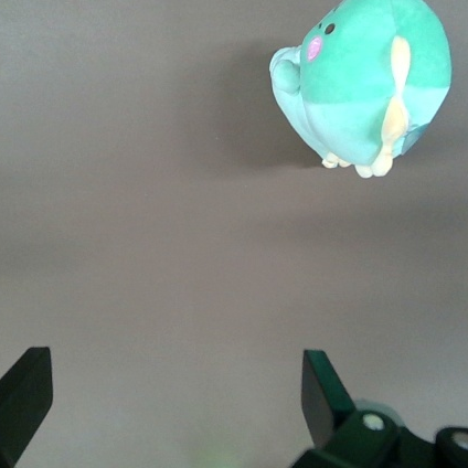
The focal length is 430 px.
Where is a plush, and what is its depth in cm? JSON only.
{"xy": [364, 84], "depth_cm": 28.2}
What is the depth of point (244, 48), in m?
0.440
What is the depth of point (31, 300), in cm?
54.0
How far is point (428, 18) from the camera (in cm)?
27.9
